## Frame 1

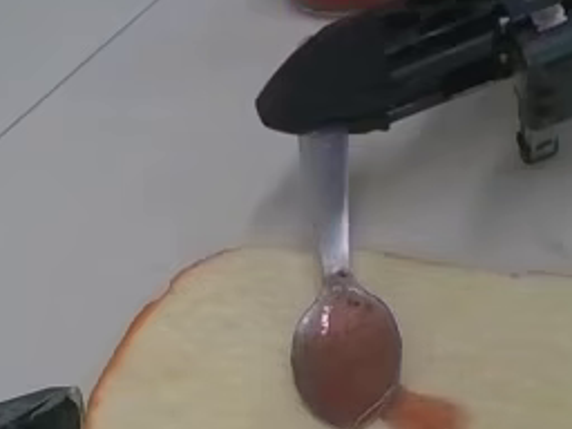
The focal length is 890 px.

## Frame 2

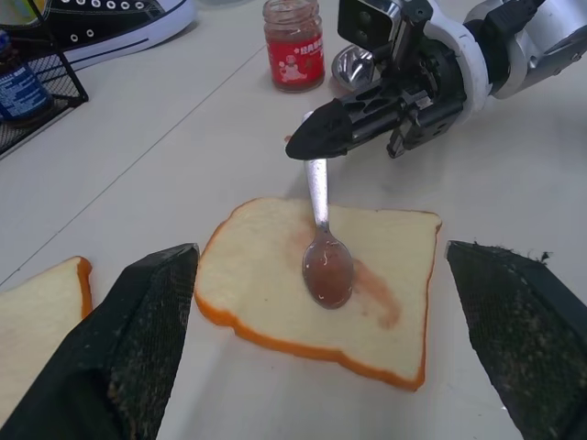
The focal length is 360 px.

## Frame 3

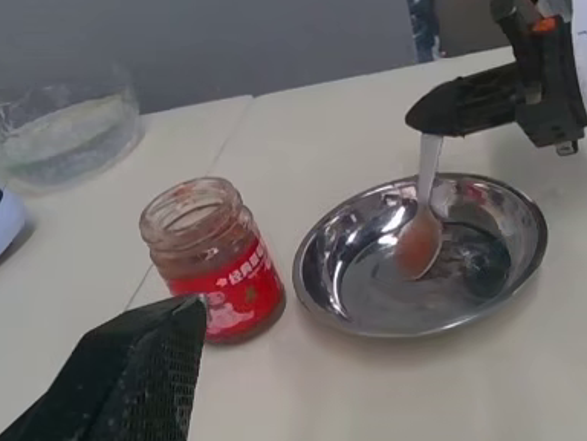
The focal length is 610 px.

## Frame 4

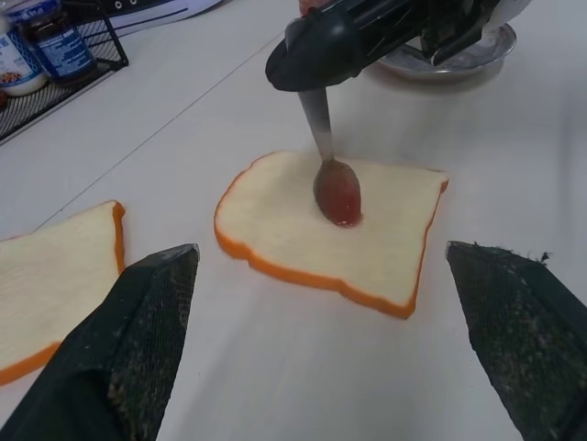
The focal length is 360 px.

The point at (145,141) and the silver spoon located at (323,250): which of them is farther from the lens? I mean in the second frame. The point at (145,141).
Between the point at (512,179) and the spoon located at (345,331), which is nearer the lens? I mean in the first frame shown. The spoon located at (345,331).
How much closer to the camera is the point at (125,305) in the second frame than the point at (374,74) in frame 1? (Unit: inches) 7.2 inches.
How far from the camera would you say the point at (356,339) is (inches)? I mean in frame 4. 7.6 inches.
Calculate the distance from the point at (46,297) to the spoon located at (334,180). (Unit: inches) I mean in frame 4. 7.5 inches.
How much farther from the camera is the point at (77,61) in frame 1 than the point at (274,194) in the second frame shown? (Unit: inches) 5.1 inches.
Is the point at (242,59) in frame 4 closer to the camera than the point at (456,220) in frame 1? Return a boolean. False
